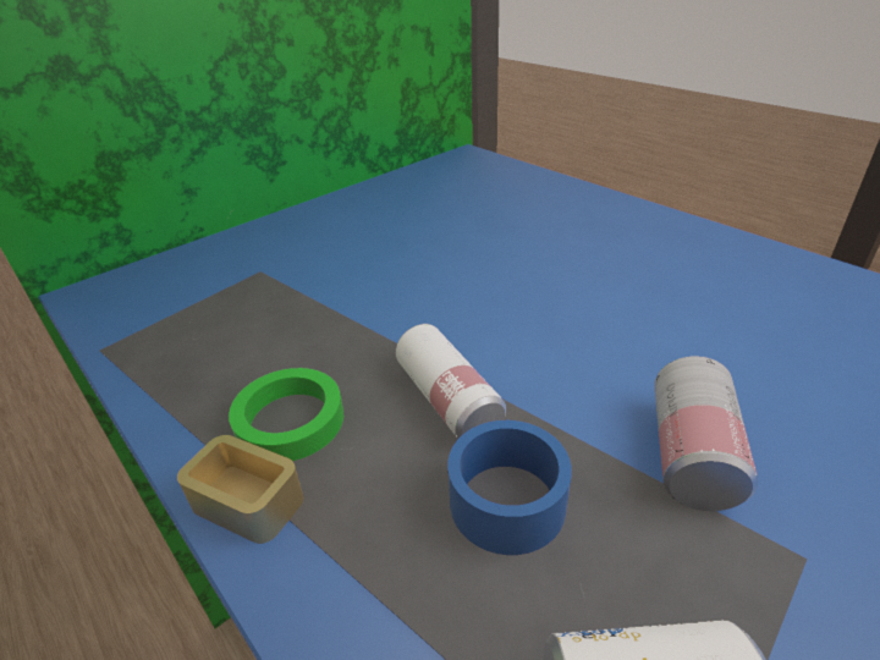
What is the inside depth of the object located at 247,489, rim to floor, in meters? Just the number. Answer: 0.031
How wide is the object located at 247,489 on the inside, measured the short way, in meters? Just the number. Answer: 0.039
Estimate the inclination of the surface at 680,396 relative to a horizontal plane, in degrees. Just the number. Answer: 38
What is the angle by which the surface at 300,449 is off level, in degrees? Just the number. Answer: 90
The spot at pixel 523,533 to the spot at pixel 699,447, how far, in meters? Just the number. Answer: 0.146
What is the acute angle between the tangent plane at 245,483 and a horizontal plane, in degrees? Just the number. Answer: 0
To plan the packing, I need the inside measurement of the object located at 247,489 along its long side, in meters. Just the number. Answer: 0.070
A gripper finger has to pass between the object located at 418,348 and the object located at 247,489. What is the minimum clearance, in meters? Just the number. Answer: 0.136
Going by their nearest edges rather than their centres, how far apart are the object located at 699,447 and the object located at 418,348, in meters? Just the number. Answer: 0.131
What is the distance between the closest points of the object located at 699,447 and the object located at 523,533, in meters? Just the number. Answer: 0.073
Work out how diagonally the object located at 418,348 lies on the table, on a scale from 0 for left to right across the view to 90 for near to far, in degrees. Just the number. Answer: 62
